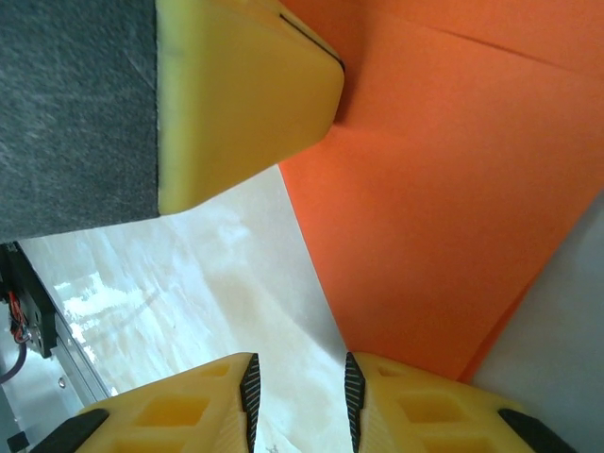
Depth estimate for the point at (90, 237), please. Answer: roughly 201 mm
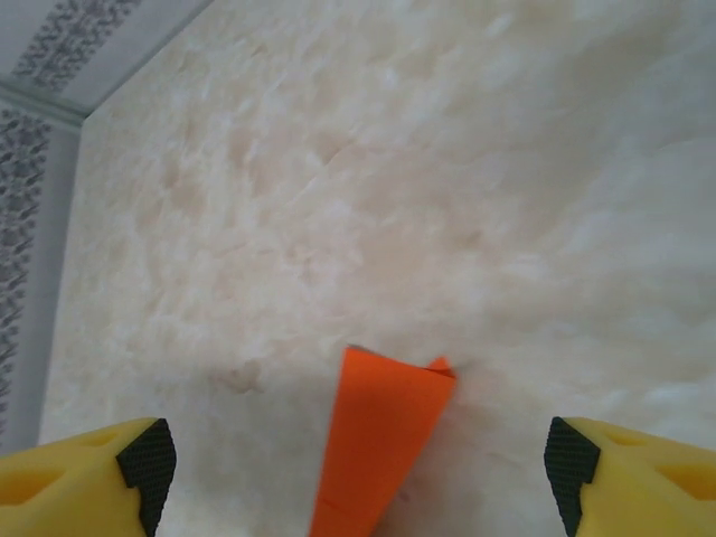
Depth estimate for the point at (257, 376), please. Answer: roughly 353 mm
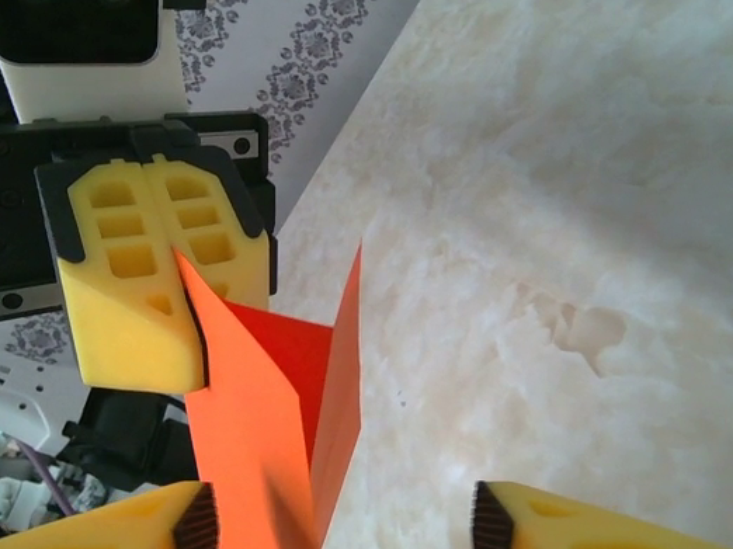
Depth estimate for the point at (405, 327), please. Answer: roughly 377 mm
